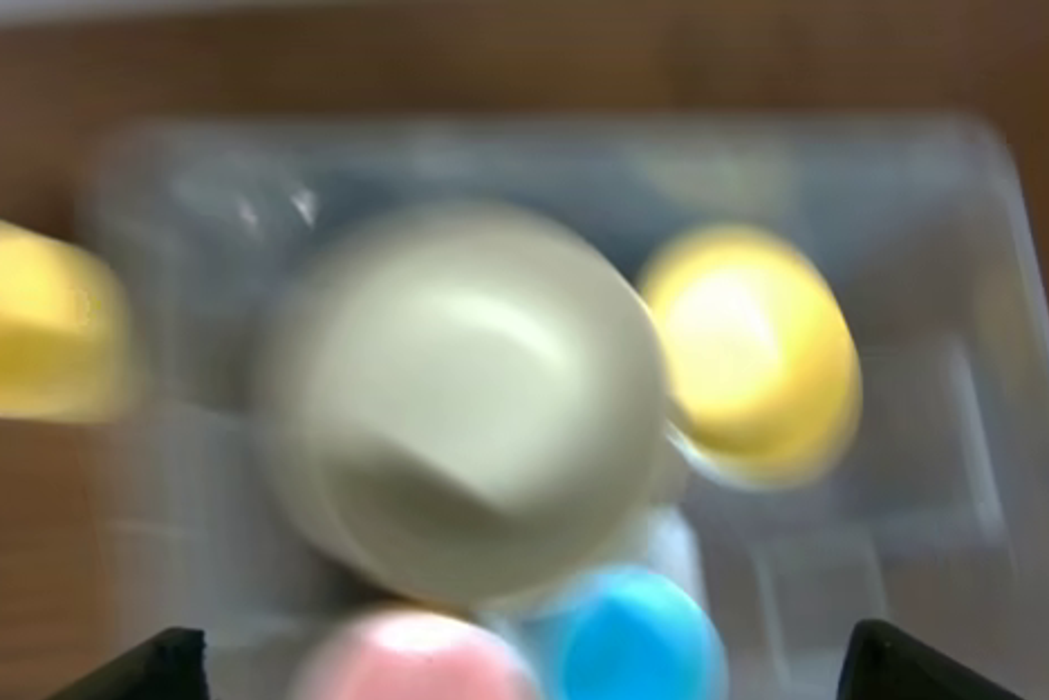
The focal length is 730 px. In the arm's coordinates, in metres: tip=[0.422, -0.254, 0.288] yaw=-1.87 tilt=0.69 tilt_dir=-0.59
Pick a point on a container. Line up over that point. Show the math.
Container: pixel (935, 537)
Going straight down, the gripper lands at: (387, 586)
Gap right in the picture ≈ 0.305 m
Gap up in the picture ≈ 0.024 m
Picture right, in the arm's axes = (cos(yaw), sin(yaw)) = (cos(-1.87), sin(-1.87)) = (-0.295, -0.956)
Picture up, in the arm's axes = (-sin(yaw), cos(yaw)) = (0.956, -0.295)
Move = gap right × picture right + gap up × picture up = 0.305 × (-0.295, -0.956) + 0.024 × (0.956, -0.295) = (-0.067, -0.299) m
New position = tip + move = (0.422, -0.254) + (-0.067, -0.299) = (0.355, -0.553) m
Length of the move = √((-0.067)² + (-0.299)²) = 0.306 m
Already lined up (within 0.02 m)? 0.306 ≥ 0.02, so no
